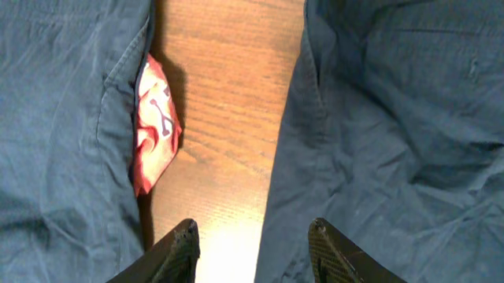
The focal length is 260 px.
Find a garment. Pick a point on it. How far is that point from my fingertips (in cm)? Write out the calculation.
Where the fingertips would meet: at (251, 232), depth ≈ 9.5 cm
Garment: at (158, 128), depth ≈ 26.3 cm
Forward = object depth − fingertip depth = 26.3 − 9.5 = 16.8 cm
Right of the fingertips ≈ -9.8 cm
Down from the fingertips ≈ -4.7 cm
Straight-line distance = √(forward² + right² + down²) = √(16.8² + (-9.8)² + (-4.7)²) = 20.0 cm
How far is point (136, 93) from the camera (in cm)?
26.0
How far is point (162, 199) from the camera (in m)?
0.29
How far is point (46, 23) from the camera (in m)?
0.30
